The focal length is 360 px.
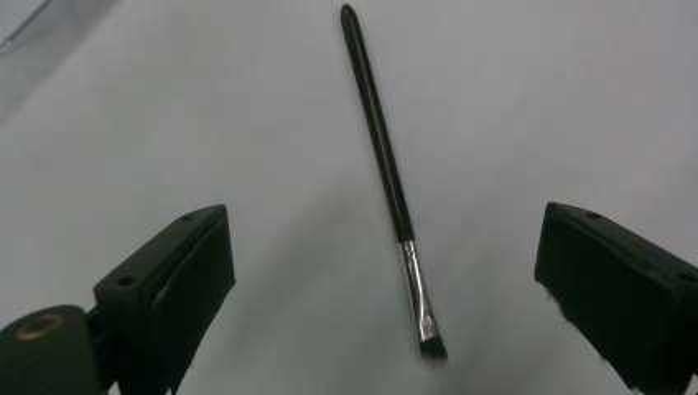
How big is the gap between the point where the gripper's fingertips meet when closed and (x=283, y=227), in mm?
52

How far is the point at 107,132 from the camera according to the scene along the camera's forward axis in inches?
5.84

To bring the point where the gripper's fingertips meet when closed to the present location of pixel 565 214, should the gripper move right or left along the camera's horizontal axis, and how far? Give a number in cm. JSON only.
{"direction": "right", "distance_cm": 4.2}

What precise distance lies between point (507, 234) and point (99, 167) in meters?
0.175

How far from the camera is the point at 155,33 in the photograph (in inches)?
5.93

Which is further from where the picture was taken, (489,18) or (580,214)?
(489,18)

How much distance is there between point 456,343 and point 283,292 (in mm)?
76

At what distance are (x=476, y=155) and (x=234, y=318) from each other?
123 millimetres

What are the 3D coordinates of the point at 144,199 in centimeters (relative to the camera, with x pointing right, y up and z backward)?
(-8.6, -0.1, -14.8)

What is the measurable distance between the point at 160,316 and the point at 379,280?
100 millimetres

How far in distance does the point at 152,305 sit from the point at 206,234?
0.024 metres

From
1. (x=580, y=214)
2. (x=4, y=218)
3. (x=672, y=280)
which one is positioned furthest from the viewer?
(x=4, y=218)

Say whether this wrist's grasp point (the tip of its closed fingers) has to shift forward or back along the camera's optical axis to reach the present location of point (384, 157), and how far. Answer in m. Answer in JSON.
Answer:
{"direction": "forward", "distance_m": 0.037}

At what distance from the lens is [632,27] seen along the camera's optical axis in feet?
0.518

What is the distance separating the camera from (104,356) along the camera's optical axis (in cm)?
5.9

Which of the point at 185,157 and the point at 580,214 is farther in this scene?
the point at 185,157

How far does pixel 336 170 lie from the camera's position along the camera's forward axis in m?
0.151

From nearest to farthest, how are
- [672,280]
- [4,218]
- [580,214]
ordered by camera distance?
1. [672,280]
2. [580,214]
3. [4,218]

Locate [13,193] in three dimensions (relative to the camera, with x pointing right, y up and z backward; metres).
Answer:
(-0.139, 0.002, -0.146)

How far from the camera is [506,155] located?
0.154 meters

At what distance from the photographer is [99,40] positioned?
0.491ft

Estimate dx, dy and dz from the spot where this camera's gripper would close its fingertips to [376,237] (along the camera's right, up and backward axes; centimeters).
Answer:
(0.2, -0.9, -3.8)

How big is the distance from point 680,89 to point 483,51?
0.296ft

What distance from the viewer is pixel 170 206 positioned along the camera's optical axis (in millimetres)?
148

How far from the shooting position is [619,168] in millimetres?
156

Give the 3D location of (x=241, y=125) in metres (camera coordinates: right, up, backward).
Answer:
(-0.046, 0.030, -0.150)
